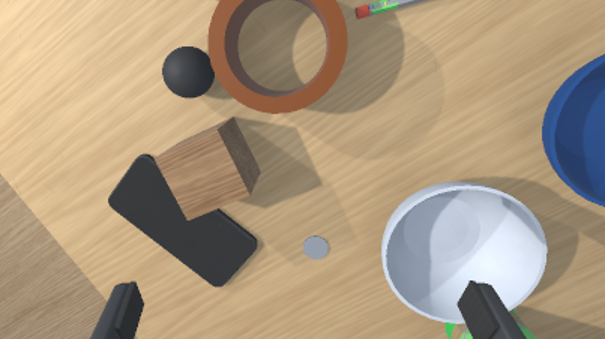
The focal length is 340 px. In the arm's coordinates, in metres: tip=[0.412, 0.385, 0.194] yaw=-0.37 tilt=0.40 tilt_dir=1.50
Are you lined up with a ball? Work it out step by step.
Ball: pixel (188, 72)
Spot straight below the gripper: (307, 139)
Offset right in the picture: about -0.093 m
Offset up in the picture: about 0.062 m
Picture right, in the arm's axes = (cos(yaw), sin(yaw)) = (cos(-0.37), sin(-0.37)) = (0.932, -0.362)
Picture up, in the arm's axes = (-sin(yaw), cos(yaw)) = (0.362, 0.932)
Move = offset right * picture right + offset up * picture up = -0.093 * (0.932, -0.362) + 0.062 * (0.362, 0.932) = (-0.064, 0.091) m
Target = tip + move = (0.412, 0.385) + (-0.064, 0.091) = (0.348, 0.476) m
Distance to move = sqrt((-0.064)^2 + 0.091^2) = 0.111 m
Lined up (within 0.02 m)? 0.111 >= 0.02, so no
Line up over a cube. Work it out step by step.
Cube: pixel (209, 168)
Spot straight below the gripper: (307, 139)
Offset right in the picture: about -0.075 m
Offset up in the picture: about -0.011 m
Picture right, in the arm's axes = (cos(yaw), sin(yaw)) = (cos(-0.37), sin(-0.37)) = (0.932, -0.362)
Picture up, in the arm's axes = (-sin(yaw), cos(yaw)) = (0.362, 0.932)
Move = offset right * picture right + offset up * picture up = -0.075 * (0.932, -0.362) + (-0.011) * (0.362, 0.932) = (-0.074, 0.017) m
Target = tip + move = (0.412, 0.385) + (-0.074, 0.017) = (0.338, 0.402) m
Distance to move = sqrt((-0.074)^2 + 0.017^2) = 0.076 m
Lined up before the move (within 0.02 m)? 0.076 >= 0.02, so no
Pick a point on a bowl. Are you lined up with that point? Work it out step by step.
Bowl: pixel (461, 248)
Spot straight below the gripper: (307, 139)
Offset right in the picture: about 0.138 m
Offset up in the picture: about -0.096 m
Picture right, in the arm's axes = (cos(yaw), sin(yaw)) = (cos(-0.37), sin(-0.37)) = (0.932, -0.362)
Picture up, in the arm's axes = (-sin(yaw), cos(yaw)) = (0.362, 0.932)
Move = offset right * picture right + offset up * picture up = 0.138 * (0.932, -0.362) + (-0.096) * (0.362, 0.932) = (0.094, -0.139) m
Target = tip + move = (0.412, 0.385) + (0.094, -0.139) = (0.506, 0.246) m
Distance to move = sqrt(0.094^2 + (-0.139)^2) = 0.168 m
Lined up (within 0.02 m)? 0.168 >= 0.02, so no
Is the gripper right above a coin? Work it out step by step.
Coin: pixel (316, 248)
Spot straight below the gripper: (307, 139)
Offset right in the picture: about 0.010 m
Offset up in the picture: about -0.106 m
Picture right, in the arm's axes = (cos(yaw), sin(yaw)) = (cos(-0.37), sin(-0.37)) = (0.932, -0.362)
Picture up, in the arm's axes = (-sin(yaw), cos(yaw)) = (0.362, 0.932)
Move = offset right * picture right + offset up * picture up = 0.010 * (0.932, -0.362) + (-0.106) * (0.362, 0.932) = (-0.029, -0.102) m
Target = tip + move = (0.412, 0.385) + (-0.029, -0.102) = (0.383, 0.283) m
Distance to move = sqrt((-0.029)^2 + (-0.102)^2) = 0.106 m
Lined up (within 0.02 m)? 0.106 >= 0.02, so no
